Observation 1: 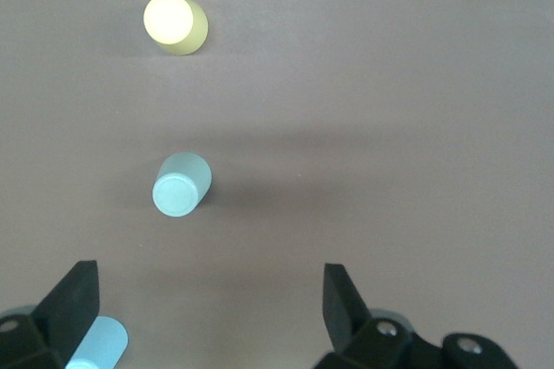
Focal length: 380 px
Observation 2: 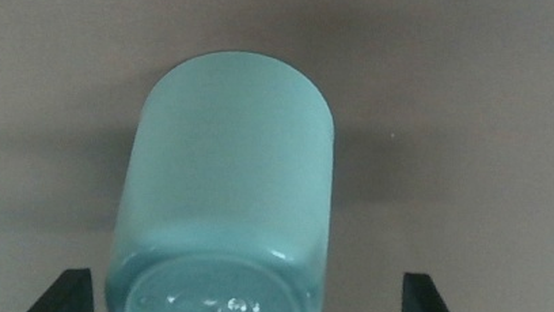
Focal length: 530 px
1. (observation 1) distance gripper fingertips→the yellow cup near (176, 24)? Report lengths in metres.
0.333 meters
